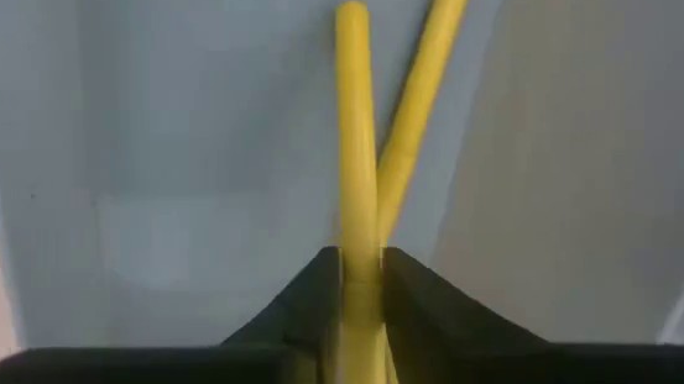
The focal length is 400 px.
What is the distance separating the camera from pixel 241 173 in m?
0.129

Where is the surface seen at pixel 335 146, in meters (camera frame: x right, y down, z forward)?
(-0.002, -0.015, 0.136)

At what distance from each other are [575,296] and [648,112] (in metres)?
0.053

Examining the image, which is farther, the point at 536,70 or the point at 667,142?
the point at 536,70

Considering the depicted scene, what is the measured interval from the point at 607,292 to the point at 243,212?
11.0 cm

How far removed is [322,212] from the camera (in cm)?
14.4

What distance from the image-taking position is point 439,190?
153 mm

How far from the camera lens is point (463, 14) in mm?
130

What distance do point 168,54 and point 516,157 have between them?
0.362 ft

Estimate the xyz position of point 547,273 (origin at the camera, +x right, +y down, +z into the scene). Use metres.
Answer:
(0.063, 0.025, 0.126)

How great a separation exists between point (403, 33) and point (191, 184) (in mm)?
83

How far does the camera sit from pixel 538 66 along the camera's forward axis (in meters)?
0.123

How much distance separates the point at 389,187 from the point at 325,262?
1.56 inches

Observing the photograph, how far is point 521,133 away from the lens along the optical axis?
0.425 feet

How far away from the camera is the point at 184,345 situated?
0.470 feet

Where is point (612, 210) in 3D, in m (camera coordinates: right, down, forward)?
(0.073, 0.005, 0.110)

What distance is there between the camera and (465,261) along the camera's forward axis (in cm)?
15.2

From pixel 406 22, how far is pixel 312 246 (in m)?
0.083

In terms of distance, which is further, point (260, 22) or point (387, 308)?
point (260, 22)

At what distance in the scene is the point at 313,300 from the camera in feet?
0.237

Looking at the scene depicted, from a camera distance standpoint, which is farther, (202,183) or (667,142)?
(202,183)
